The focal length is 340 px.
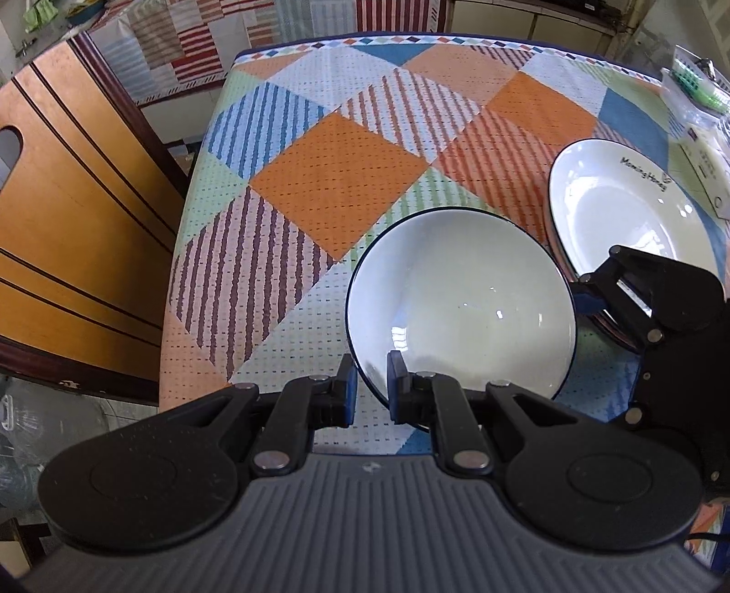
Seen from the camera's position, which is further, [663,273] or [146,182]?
[146,182]

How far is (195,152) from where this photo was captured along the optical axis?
51.78 inches

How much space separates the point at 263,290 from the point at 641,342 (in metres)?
0.245

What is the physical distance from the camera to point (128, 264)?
15.36 inches

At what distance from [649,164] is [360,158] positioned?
0.288 metres

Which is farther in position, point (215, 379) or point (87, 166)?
point (87, 166)

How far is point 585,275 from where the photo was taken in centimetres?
17.9

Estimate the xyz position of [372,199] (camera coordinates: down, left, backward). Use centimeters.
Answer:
(-6.8, -0.3, -27.8)

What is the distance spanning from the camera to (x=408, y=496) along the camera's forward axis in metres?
0.051

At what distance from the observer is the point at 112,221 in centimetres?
35.6

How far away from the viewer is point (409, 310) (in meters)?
0.181

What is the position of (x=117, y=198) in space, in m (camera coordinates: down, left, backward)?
(-0.113, 0.343, -0.360)

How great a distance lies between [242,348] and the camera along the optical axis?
23.1 centimetres

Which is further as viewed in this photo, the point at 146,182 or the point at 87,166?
the point at 146,182

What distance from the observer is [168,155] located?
433mm

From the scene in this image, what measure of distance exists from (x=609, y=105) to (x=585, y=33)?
0.994 m

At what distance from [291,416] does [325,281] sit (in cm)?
17.6

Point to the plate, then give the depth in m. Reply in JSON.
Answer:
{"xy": [639, 214], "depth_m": 0.245}
